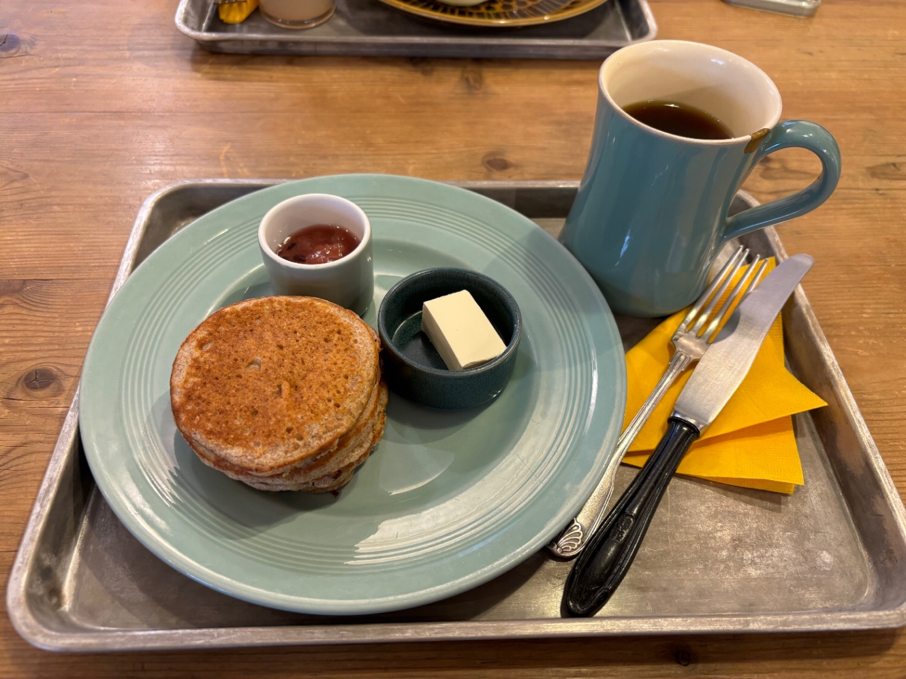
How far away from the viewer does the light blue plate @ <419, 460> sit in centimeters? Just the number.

32.7

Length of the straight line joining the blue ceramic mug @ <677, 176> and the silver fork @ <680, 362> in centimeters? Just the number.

9.5

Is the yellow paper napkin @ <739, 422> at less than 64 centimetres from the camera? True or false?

true

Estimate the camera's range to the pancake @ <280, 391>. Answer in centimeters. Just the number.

30.0

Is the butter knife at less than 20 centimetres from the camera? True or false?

false

